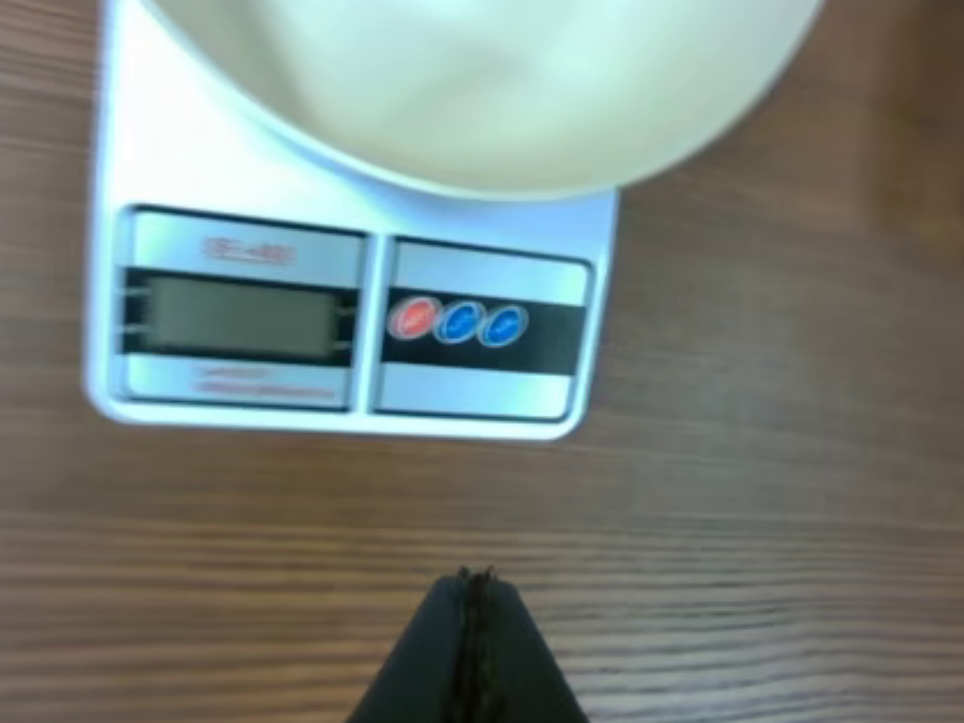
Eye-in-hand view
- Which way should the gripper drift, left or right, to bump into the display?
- Left
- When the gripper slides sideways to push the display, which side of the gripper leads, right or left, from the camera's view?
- Left
